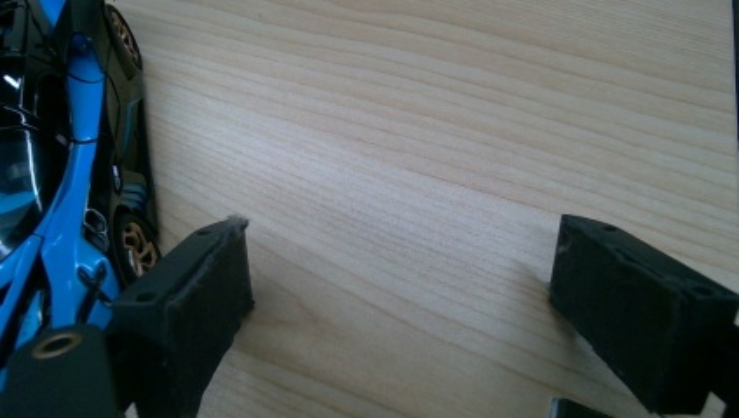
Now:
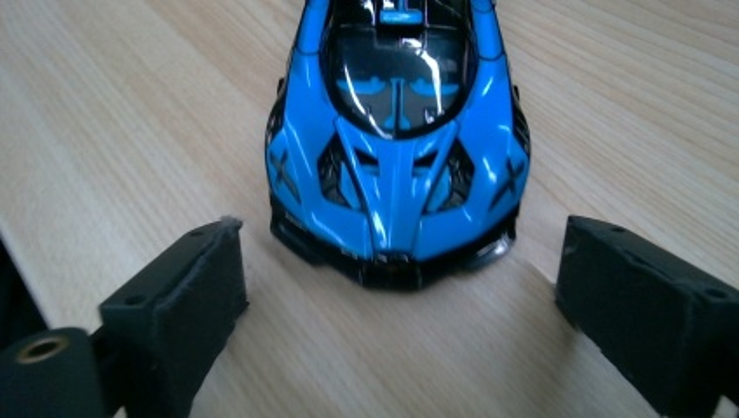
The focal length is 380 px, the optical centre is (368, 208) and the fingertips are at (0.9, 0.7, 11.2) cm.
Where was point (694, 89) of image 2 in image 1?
[363, 84]
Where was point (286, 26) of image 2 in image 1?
out of view
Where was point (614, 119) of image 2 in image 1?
[288, 139]
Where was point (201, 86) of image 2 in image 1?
out of view
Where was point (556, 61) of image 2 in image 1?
[229, 93]
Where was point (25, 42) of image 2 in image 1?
out of view
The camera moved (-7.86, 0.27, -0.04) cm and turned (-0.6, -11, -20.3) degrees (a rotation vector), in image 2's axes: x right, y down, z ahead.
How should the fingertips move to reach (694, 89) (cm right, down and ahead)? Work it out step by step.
In image 1: (363, 84)
Lens distortion: small
With the camera's turn undone = (363, 84) rotated by (0.6, 11, 20.3) degrees = (481, 95)
Parallax in x = 481 - 694 = -213 px
Pixels from centre = 481 - 368 = 113 px
Depth = (focal length · move right - pixels from centre · move ahead) / parallax = (380 · (-7.86) - 113 · (-0.04)) / (-213) = (-2986.8 - (-4.52)) / (-213) = -2982.28 / (-213) = 14.0 cm
Right of the camera = (x - centre x) · depth / focal length = (694 - 368) · 14.0 / 380 = 12.0 cm
Down from the camera = (y - centre y) · depth / focal length = (89 - 208) · 14.0 / 380 = -4.4 cm
From the fingertips = (right, down, depth) - fingertips = (12.0, -4.4, 14.0) - (0.9, 0.7, 11.2) = (11.1, -5.1, 2.8) cm
Between the fingers? no
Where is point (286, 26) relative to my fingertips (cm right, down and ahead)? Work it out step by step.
In image 1: out of view, so can't triangulate
Depth by eye ≈ 15.3 cm
Right of the camera = (x - centre x) · depth / focal length = (286 - 368) · 15.3 / 380 = -3.3 cm
Down from the camera = (y - centre y) · depth / focal length = (26 - 208) · 15.3 / 380 = -7.3 cm
From the fingertips = (right, down, depth) - fingertips = (-3.3, -7.3, 15.3) - (0.9, 0.7, 11.2) = (-4.2, -8.0, 4.1) cm
Between the fingers? no
